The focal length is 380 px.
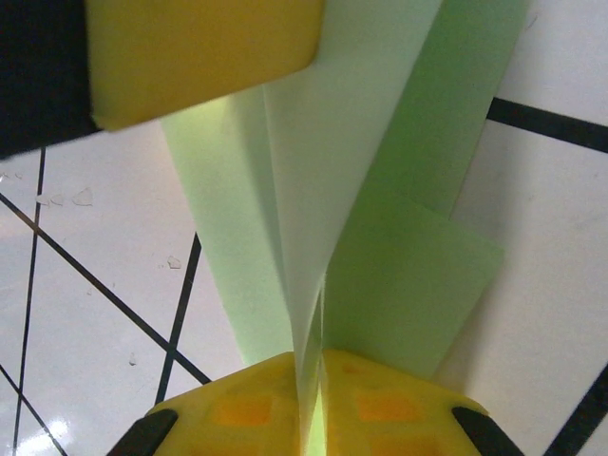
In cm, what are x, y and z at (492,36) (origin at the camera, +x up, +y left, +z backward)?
(3.6, -3.4, -6.8)

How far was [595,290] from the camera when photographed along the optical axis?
2.51 inches

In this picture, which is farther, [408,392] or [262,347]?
[262,347]

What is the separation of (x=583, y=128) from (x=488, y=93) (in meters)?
0.017

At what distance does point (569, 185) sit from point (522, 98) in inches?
0.69

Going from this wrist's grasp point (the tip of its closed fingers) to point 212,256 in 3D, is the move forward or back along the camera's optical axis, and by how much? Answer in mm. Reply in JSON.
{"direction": "forward", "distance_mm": 20}

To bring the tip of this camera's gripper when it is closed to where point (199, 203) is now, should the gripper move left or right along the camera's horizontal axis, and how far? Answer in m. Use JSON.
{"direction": "left", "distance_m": 0.033}

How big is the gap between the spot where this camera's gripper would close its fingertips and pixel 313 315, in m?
0.013

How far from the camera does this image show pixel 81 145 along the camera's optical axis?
14.5 cm

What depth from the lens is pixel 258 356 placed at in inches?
4.20

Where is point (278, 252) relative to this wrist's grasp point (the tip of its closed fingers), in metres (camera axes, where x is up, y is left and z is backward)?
(0.029, 0.009, -0.006)

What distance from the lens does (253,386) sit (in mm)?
72

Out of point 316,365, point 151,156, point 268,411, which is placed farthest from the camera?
point 151,156

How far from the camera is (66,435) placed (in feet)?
0.591

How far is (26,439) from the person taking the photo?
0.208 meters

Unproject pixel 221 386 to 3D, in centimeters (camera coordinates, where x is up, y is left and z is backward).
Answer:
(-3.0, 1.6, -7.3)

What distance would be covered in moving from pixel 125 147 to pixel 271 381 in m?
0.098

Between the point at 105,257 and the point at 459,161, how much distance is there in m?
0.130

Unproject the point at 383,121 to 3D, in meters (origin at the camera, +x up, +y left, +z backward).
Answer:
(0.024, -0.017, -0.080)

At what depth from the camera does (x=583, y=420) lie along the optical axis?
0.067 metres

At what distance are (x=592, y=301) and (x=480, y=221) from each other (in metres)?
0.023

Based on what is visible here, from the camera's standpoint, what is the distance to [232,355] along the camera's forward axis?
0.113 meters

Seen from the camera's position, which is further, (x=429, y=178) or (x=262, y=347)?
(x=262, y=347)

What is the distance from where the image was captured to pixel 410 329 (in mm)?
82

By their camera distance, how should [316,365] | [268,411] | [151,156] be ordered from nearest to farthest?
[268,411] → [316,365] → [151,156]

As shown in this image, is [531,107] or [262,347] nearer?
[531,107]

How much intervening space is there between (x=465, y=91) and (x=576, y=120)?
19mm
